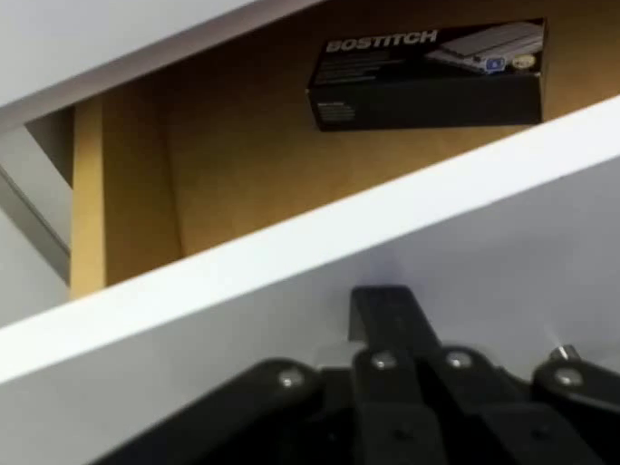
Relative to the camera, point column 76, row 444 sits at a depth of 183 mm.
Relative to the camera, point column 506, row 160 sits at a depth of 164 mm.
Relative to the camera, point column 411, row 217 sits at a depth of 160 mm.
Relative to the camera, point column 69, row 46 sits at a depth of 221 mm.
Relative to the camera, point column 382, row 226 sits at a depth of 160 mm.
